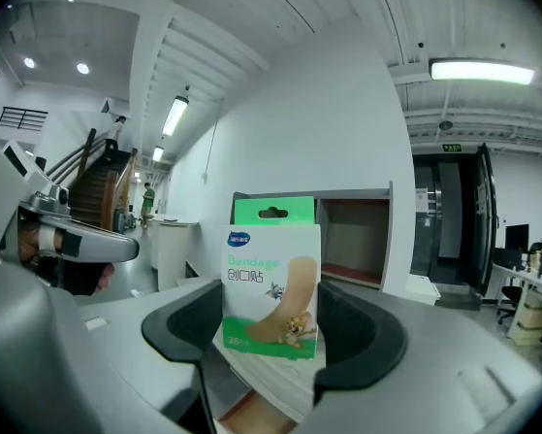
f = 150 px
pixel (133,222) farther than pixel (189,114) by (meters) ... 1.2
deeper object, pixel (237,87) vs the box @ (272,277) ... pixel (237,87)
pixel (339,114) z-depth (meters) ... 0.6
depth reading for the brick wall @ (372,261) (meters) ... Not visible
